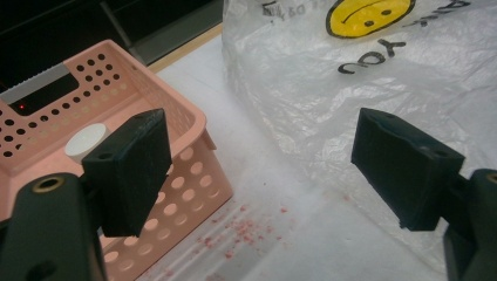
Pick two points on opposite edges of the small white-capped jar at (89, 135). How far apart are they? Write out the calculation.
Real size ≈ 3.8 cm
Edge pixels: (69, 155), (102, 124)
Size in the image = √((102 - 69)² + (155 - 124)²) = 45 px
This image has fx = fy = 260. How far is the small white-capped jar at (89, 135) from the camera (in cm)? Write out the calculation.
Depth = focal length · real size / size in the image = 260 · 3.8 / 45 = 22.0 cm
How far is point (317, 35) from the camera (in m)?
0.343
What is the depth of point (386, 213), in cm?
16.6
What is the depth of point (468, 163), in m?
0.173
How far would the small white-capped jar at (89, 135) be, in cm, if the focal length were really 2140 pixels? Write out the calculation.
Depth = focal length · real size / size in the image = 2140 · 3.8 / 45 = 180.7 cm
